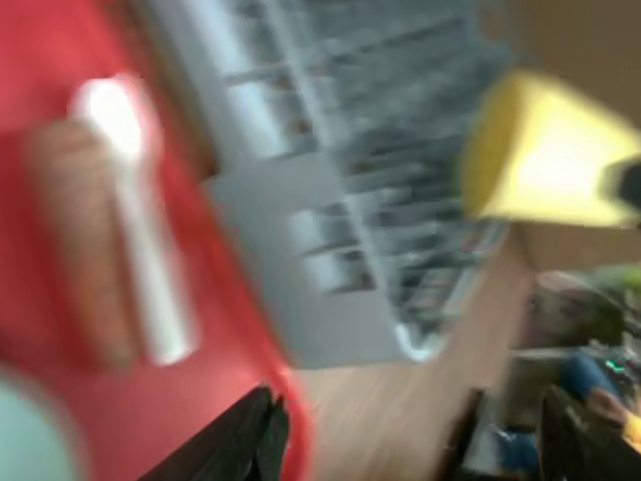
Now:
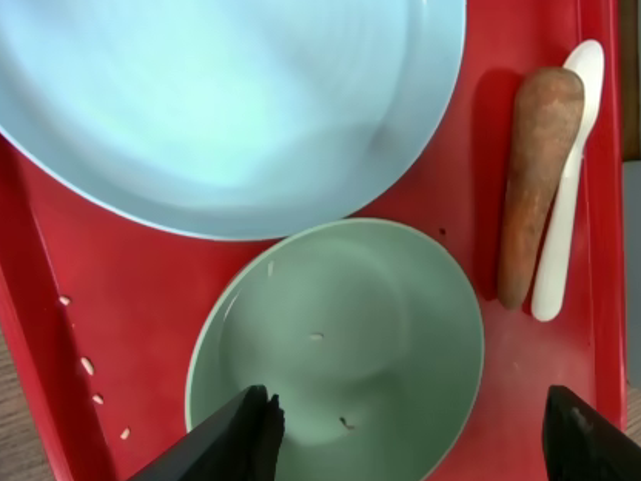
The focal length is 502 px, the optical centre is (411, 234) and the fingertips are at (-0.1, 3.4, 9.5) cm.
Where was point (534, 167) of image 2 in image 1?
[72, 227]
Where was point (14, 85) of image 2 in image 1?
out of view
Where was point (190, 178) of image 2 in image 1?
out of view
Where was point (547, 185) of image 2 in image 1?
[100, 239]
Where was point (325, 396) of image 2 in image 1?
out of view
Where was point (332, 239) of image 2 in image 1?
out of view
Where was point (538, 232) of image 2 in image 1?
[114, 288]
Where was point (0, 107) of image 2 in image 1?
out of view
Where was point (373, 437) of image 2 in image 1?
out of view
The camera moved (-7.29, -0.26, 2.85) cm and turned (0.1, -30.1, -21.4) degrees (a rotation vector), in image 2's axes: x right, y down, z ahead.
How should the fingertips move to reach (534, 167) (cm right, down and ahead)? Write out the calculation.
Same point in image 1: (72, 227)
Lens distortion: small
Without the rotation = (72, 227) rotated by (-0.1, 30.1, 21.4) degrees = (392, 170)
Shift in x = 392 - 534 = -142 px
Pixels from centre = 392 - 411 = -19 px
Depth = (focal length * move right - pixels from centre * move ahead) / shift = (502 * (-7.29) - (-19) * 2.85) / (-142) = (-3659.58 - (-54.15)) / (-142) = -3605.43 / (-142) = 25.4 cm
Right of the camera = (x - centre x) * depth / focal length = (534 - 411) * 25.4 / 502 = 6.2 cm
Down from the camera = (y - centre y) * depth / focal length = (167 - 234) * 25.4 / 502 = -3.4 cm
Offset = (right, down, depth) - fingertips = (6.2, -3.4, 25.4) - (-0.1, 3.4, 9.5) = (6.3, -6.8, 15.9) cm
Would the fingertips close on that exact spot? no
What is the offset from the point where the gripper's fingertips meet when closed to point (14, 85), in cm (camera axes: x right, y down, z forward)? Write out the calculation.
Same point in image 1: out of view, so can't triangulate
Estimated depth ≈ 15.4 cm
Right of the camera ≈ -12.4 cm
Down from the camera ≈ -4.6 cm
Offset = (right, down, depth) - fingertips = (-12.4, -4.6, 15.4) - (-0.1, 3.4, 9.5) = (-12.3, -8.0, 5.9) cm
Would the fingertips close on that exact spot? no
